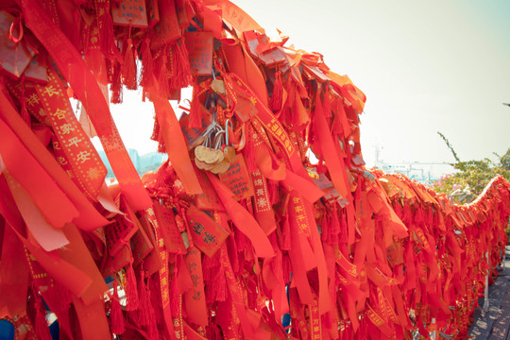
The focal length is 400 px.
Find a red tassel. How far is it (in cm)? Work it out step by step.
Pixel: (116, 314)
Opposite edges: (114, 281), (117, 333)
Span in pixels = √((117 - 114)² + (333 - 281)²) = 52 px
Actual span ≈ 11.0 cm
Depth = focal length × actual span / span in pixels = 400 × 11.0 / 52 = 84.6 cm
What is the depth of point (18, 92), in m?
0.762
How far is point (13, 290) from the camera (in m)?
0.754
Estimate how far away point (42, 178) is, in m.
0.721
